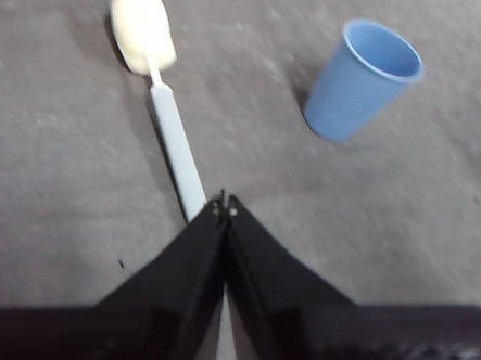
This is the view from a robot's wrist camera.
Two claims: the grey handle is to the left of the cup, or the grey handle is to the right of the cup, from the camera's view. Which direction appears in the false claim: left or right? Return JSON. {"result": "right"}
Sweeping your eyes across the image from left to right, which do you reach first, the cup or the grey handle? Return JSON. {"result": "the grey handle"}
